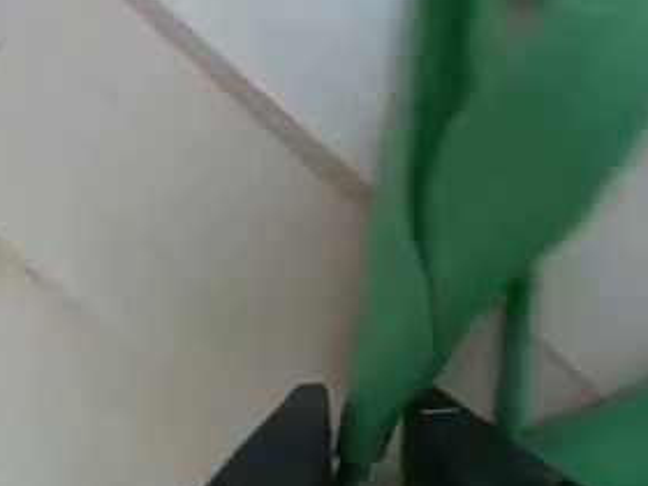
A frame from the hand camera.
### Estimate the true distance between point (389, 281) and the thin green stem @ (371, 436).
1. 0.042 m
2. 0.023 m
2

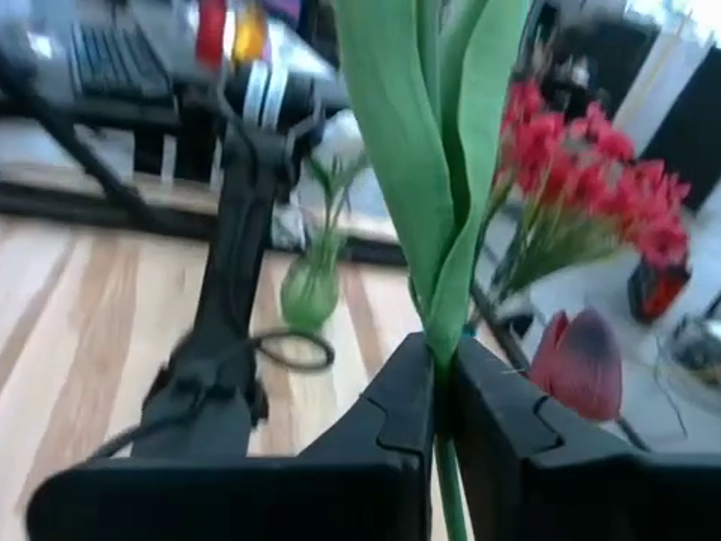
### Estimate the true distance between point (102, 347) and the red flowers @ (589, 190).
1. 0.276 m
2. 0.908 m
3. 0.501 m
3

